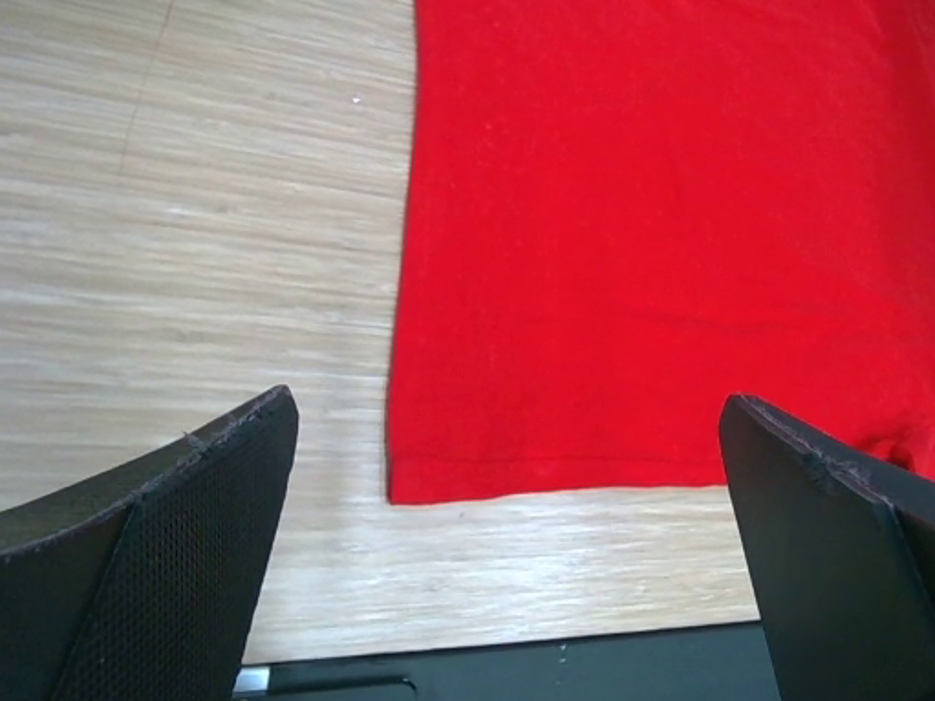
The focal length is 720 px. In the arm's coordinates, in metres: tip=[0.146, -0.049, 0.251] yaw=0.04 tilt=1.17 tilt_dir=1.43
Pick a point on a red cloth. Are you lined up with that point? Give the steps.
Red cloth: at (718, 134)
Spot straight below the gripper: (328, 467)
Error right in the picture ~ 0.258 m
Error up in the picture ~ 0.240 m
Picture right, in the arm's axes = (cos(yaw), sin(yaw)) = (cos(0.04), sin(0.04)) = (0.999, 0.040)
Picture up, in the arm's axes = (-sin(yaw), cos(yaw)) = (-0.040, 0.999)
Move = error right * picture right + error up * picture up = 0.258 * (0.999, 0.040) + 0.240 * (-0.040, 0.999) = (0.248, 0.250) m
Goal = tip + move = (0.146, -0.049) + (0.248, 0.250) = (0.394, 0.201) m
Length of the move = sqrt(0.248**2 + 0.250**2) = 0.352 m
Lined up (within 0.02 m)? 0.352 >= 0.02, so no
